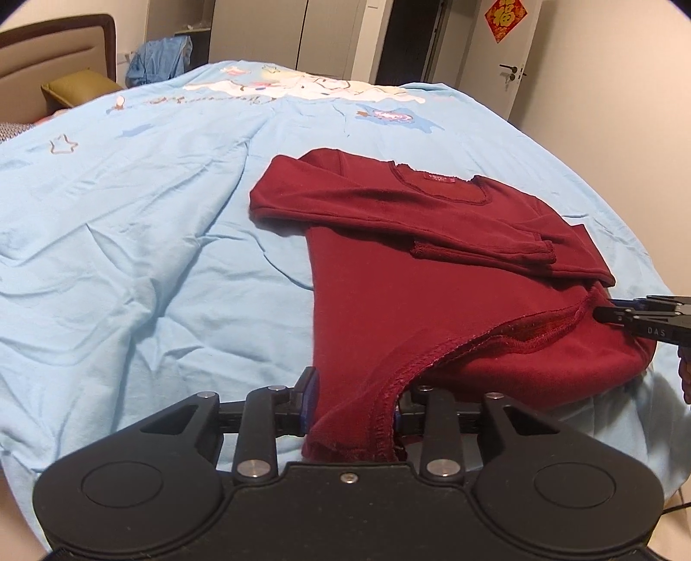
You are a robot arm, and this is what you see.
- nearest pick (the door located at [509, 55], the dark red long-sleeved shirt located at [410, 267]): dark red long-sleeved shirt
- depth of the spot at [142, 263] (m): 0.22
- nearer item, the light blue bed sheet located at [130, 258] vs the spot at [336, 242]: light blue bed sheet located at [130, 258]
- the spot at [594, 170] z-depth (m): 1.44
- closest to lens, the spot at [239, 290] or the spot at [253, 180]: spot at [239, 290]
- front-most of the spot at [214, 50], the spot at [467, 544]: spot at [467, 544]
